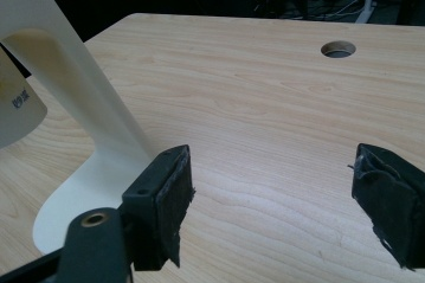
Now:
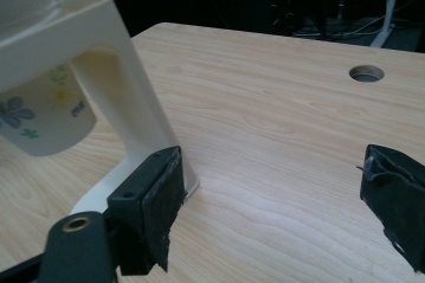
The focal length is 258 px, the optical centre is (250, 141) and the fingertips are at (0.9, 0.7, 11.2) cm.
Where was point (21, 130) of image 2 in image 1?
out of view
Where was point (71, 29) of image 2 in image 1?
out of view
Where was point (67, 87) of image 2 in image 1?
[3, 77]
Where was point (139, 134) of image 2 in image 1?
[102, 126]
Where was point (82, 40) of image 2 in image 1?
[4, 22]
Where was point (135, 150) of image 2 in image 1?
[104, 144]
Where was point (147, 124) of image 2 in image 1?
[104, 113]
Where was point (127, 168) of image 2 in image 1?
[96, 163]
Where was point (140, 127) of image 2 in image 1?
[100, 118]
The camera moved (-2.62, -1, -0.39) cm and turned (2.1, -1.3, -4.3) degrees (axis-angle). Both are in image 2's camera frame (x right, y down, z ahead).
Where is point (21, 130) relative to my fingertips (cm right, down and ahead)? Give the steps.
Match in image 1: out of view, so can't triangulate
Estimated depth ≈ 15.8 cm
Right of the camera = (x - centre x) · depth / focal length = (21 - 250) · 15.8 / 258 = -14.0 cm
Down from the camera = (y - centre y) · depth / focal length = (130 - 141) · 15.8 / 258 = -0.7 cm
Offset = (right, down, depth) - fingertips = (-14.0, -0.7, 15.8) - (0.9, 0.7, 11.2) = (-14.9, -1.4, 4.6) cm
Between the fingers? no
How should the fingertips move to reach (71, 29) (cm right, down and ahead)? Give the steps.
Match in image 1: out of view, so can't triangulate
Estimated depth ≈ 13.9 cm
Right of the camera = (x - centre x) · depth / focal length = (71 - 250) · 13.9 / 258 = -9.6 cm
Down from the camera = (y - centre y) · depth / focal length = (29 - 141) · 13.9 / 258 = -6.0 cm
Offset = (right, down, depth) - fingertips = (-9.6, -6.0, 13.9) - (0.9, 0.7, 11.2) = (-10.5, -6.7, 2.7) cm
Between the fingers? no
